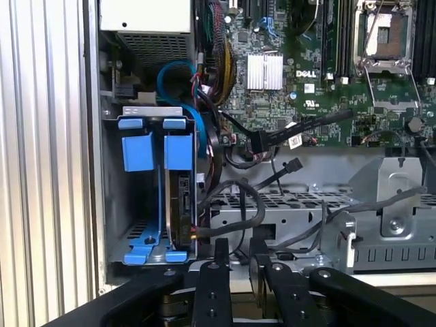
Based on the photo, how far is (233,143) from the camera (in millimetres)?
340

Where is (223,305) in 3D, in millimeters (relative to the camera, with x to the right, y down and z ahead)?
(2, 45, 86)

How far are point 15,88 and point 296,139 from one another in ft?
1.185

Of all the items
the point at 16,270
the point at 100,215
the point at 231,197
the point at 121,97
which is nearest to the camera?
the point at 100,215

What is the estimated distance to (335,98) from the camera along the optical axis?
13.59 inches

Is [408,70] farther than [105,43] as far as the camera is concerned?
Yes

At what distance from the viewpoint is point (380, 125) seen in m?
0.354

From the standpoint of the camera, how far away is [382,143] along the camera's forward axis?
0.355 metres

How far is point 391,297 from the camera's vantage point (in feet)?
0.304

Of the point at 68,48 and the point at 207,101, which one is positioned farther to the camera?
the point at 68,48

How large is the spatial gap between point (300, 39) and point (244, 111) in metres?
0.114

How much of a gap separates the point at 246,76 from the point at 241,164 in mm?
110

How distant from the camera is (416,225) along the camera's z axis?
28.4 cm

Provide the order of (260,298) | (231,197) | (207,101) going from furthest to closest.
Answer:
(231,197), (207,101), (260,298)

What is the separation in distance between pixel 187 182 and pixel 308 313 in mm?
144

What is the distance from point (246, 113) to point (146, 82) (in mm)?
128

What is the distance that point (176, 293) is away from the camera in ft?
0.342

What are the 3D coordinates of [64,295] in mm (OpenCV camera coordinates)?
(-210, 177, 365)

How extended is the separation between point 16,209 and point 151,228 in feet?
0.691

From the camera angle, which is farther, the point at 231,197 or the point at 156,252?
the point at 231,197

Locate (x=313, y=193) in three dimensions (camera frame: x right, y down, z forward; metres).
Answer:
(0.125, 0.036, 0.356)

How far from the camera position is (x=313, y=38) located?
33.4 centimetres

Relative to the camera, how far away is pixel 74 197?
35.3 centimetres
